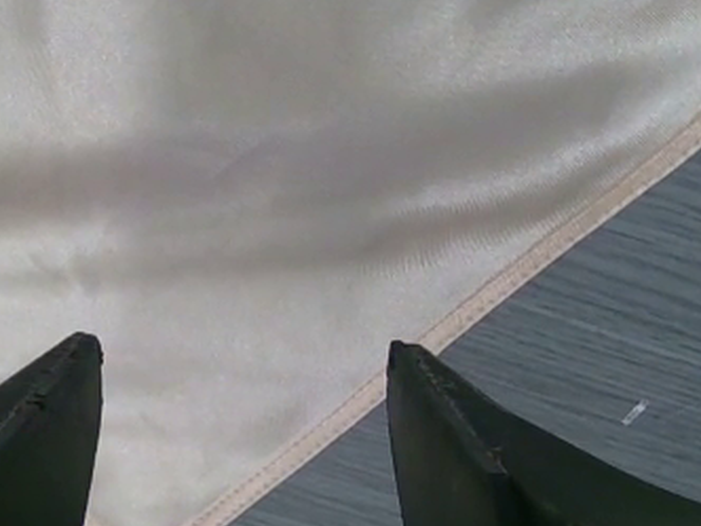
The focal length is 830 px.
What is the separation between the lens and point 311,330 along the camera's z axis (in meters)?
0.215

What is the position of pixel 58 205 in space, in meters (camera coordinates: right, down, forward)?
(-0.074, -0.014, 0.201)

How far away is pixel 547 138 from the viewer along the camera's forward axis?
0.635 ft

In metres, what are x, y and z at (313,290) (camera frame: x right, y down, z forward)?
(-0.010, 0.007, 0.210)

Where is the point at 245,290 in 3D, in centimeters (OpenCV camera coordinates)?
(-2.7, 0.7, 21.1)

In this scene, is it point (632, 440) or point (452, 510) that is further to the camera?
point (632, 440)

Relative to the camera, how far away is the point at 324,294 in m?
0.211

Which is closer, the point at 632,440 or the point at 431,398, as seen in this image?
the point at 431,398

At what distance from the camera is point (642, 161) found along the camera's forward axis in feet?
0.643

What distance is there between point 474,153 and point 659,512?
128 millimetres

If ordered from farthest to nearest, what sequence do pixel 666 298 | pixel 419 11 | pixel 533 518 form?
pixel 666 298, pixel 419 11, pixel 533 518

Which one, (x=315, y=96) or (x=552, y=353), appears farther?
(x=552, y=353)

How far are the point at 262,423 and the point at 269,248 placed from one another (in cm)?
5.3

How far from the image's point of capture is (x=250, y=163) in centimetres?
19.7

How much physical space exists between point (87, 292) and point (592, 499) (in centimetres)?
16.0

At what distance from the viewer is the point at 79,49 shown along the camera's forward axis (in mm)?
185

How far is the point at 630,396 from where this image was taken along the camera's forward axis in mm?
222

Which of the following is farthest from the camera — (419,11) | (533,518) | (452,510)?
(419,11)

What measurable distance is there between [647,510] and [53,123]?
161 millimetres

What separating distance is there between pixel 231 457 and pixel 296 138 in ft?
0.311

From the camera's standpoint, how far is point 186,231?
204 millimetres

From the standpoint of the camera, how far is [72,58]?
0.186 m

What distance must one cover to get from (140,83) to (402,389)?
9.9cm
